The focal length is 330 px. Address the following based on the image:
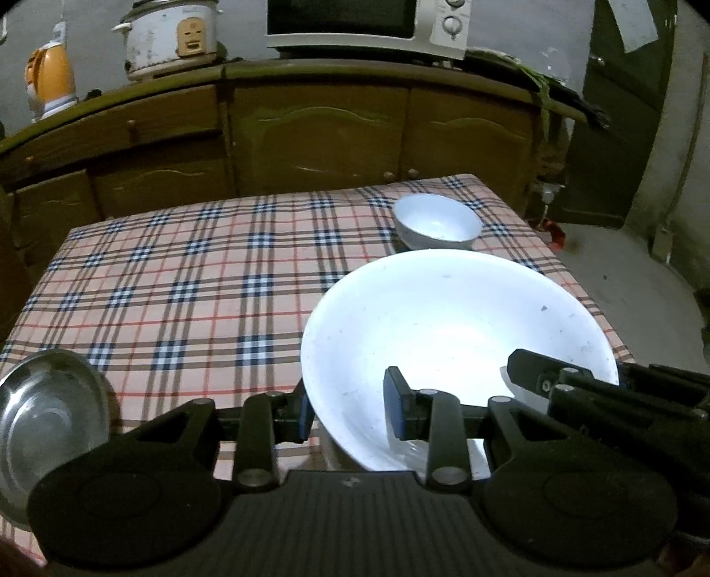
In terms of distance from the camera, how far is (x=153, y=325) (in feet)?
1.141

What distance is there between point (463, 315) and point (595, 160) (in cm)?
186.2

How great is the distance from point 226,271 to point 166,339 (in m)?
0.128

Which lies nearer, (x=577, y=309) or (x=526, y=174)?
(x=577, y=309)

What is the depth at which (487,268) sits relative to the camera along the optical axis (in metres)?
0.188

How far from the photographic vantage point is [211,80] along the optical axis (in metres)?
0.514

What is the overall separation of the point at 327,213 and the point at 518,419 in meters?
0.499

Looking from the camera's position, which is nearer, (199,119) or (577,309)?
(577,309)

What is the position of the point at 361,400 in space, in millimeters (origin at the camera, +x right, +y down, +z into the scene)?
(4, 46, 153)

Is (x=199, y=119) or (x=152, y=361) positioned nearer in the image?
(x=152, y=361)

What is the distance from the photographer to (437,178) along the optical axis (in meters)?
0.743

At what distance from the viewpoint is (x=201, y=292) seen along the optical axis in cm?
39.3

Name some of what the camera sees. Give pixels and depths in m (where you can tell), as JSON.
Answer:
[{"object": "steel bowl", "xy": [49, 413]}, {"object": "small white bowl", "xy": [437, 222], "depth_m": 0.491}, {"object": "checked tablecloth", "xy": [187, 275], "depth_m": 0.414}, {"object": "brown wooden cabinet", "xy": [320, 133], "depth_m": 0.638}, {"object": "large white bowl", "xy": [444, 320], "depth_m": 0.193}]

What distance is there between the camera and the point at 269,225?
0.507 metres

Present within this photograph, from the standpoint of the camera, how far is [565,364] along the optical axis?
12.3 cm

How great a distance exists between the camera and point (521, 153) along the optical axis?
711 mm

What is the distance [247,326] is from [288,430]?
277 mm

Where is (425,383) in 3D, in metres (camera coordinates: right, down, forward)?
(0.038, 0.043, 0.171)
